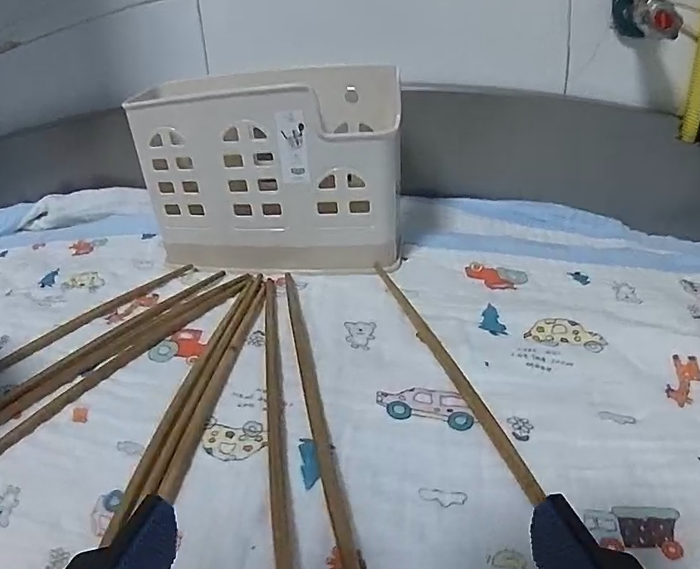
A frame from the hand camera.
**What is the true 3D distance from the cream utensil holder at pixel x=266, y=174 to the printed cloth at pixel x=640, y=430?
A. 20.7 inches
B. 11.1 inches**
B. 11.1 inches

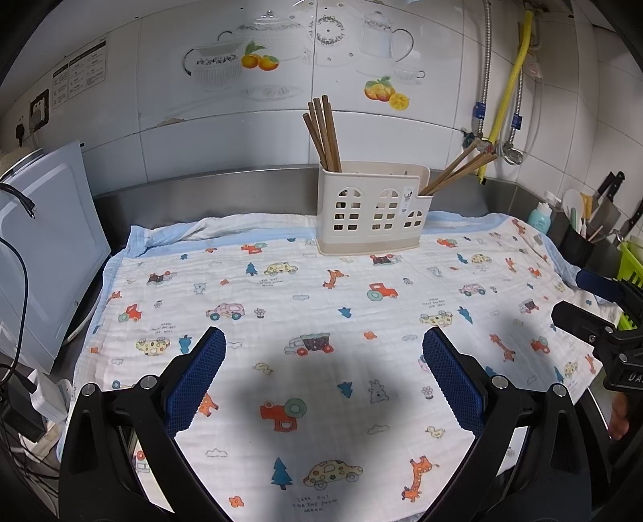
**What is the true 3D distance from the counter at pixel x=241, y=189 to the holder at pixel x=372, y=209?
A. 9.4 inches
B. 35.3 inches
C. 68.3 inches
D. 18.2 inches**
A. 9.4 inches

